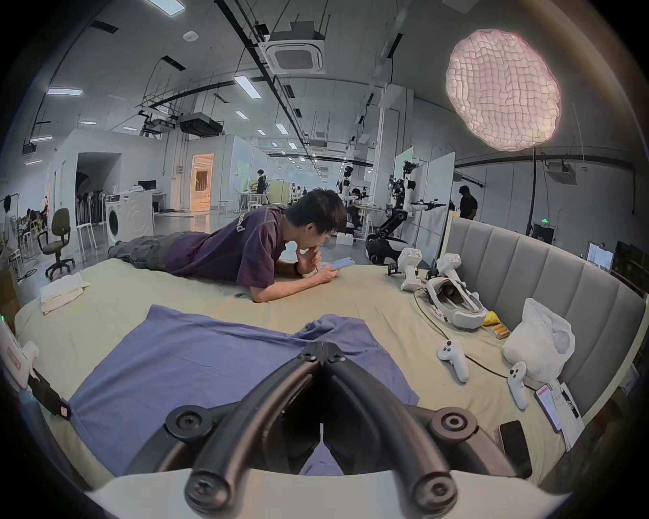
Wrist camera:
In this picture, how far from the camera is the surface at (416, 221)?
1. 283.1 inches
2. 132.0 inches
2
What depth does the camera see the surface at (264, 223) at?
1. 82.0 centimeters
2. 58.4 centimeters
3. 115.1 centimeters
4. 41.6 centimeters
2
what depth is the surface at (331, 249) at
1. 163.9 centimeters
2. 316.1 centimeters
2
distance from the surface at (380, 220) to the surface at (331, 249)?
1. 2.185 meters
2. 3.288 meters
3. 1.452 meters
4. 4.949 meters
1
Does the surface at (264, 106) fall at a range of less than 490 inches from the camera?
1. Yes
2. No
1
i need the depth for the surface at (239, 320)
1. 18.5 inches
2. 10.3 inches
1
